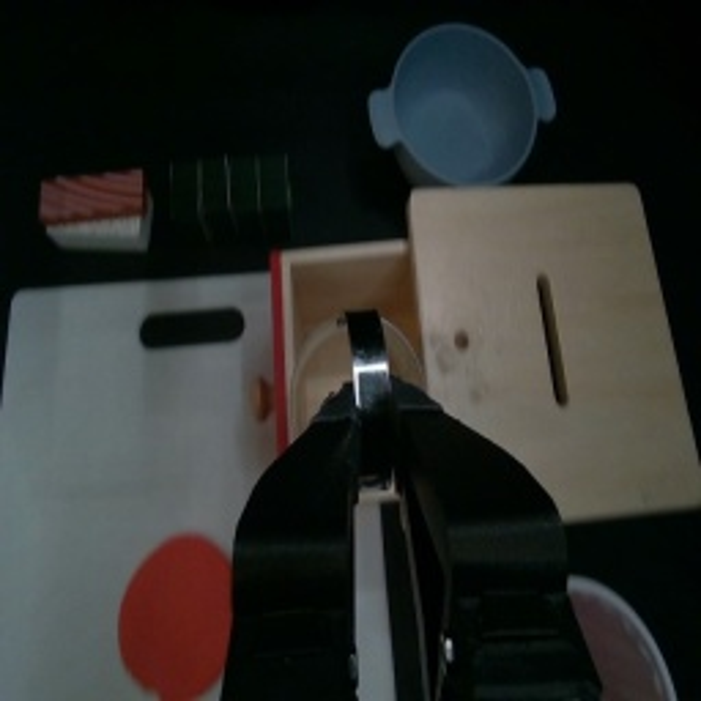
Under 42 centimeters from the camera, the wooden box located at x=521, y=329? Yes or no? yes
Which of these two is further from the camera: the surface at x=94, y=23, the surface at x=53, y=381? the surface at x=94, y=23
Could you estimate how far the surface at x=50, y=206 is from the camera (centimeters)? 32.2 centimeters
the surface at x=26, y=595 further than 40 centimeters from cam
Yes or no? no
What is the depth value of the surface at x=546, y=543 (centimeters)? 7.1 centimeters
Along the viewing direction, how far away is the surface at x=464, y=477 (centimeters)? 8.4 centimeters
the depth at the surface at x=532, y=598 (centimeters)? 7.1 centimeters
